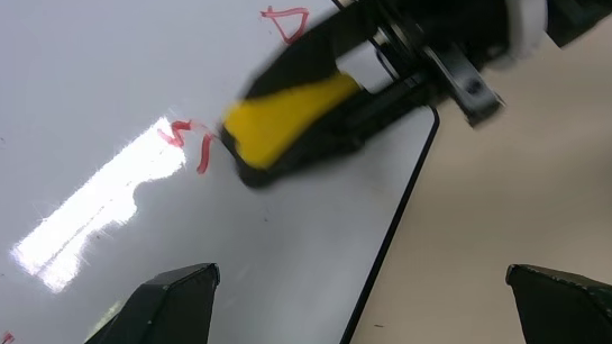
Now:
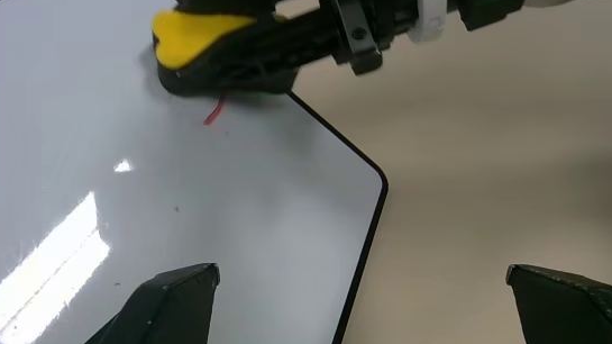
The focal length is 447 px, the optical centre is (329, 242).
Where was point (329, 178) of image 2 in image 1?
hidden
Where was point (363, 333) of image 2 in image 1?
[408, 234]
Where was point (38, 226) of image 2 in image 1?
[163, 101]
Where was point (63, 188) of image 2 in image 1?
[180, 75]
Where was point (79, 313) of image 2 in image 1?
[191, 171]
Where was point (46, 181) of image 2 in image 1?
[168, 67]
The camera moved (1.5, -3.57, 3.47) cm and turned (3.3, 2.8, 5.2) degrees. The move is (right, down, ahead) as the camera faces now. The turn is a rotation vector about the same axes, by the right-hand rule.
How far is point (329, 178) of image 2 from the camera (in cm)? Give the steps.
Match in image 1: hidden, so can't triangulate
Estimated depth ≈ 24.1 cm
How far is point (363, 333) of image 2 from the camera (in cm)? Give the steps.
Match in image 1: (408, 234)
Lens distortion: small
With the camera's turn undone = (408, 234) rotated by (-3.3, -2.8, -5.2) degrees = (386, 254)
Shift in y = 254 - 333 = -79 px
Pixels from centre = 254 - 242 = 12 px
Depth = (focal length · move down - pixels from centre · move ahead) / shift = (447 · (-3.57) - 12 · 3.47) / (-79) = (-1595.79 - 41.64) / (-79) = -1637.43 / (-79) = 20.7 cm
